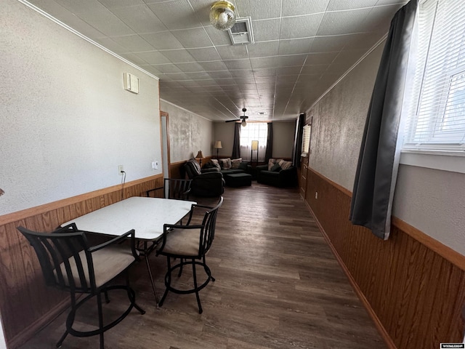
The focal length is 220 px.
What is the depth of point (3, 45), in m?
1.345
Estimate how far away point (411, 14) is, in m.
1.282
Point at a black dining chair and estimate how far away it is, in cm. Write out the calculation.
Pixel: (189, 249)
Endpoints: (161, 305), (202, 205)
Size in the image = √((202 − 161)² + (305 − 205)²) = 108 px
True size ≈ 82.5 cm
Distance = focal length × true size ÷ size in the image = 220 × 82.5 ÷ 108 = 168.1 cm
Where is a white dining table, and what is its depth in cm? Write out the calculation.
Pixel: (136, 221)
Endpoints: (61, 225), (189, 212)
Size in the image = √((189 − 61)² + (225 − 212)²) = 129 px
True size ≈ 102.5 cm
Distance = focal length × true size ÷ size in the image = 220 × 102.5 ÷ 129 = 174.8 cm
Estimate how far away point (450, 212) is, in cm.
110.1
